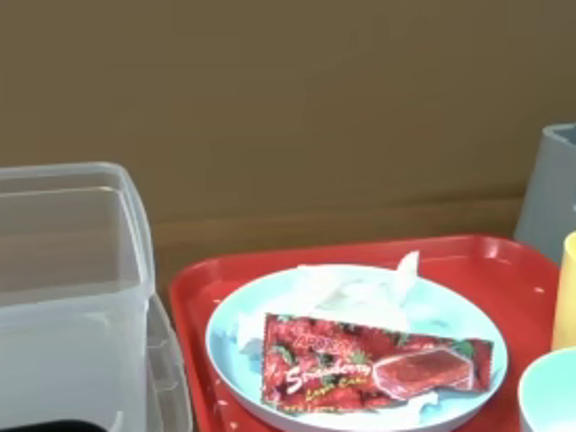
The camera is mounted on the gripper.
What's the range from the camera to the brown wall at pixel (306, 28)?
23.3 inches
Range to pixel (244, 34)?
22.8 inches
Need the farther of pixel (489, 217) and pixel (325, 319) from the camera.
pixel (489, 217)
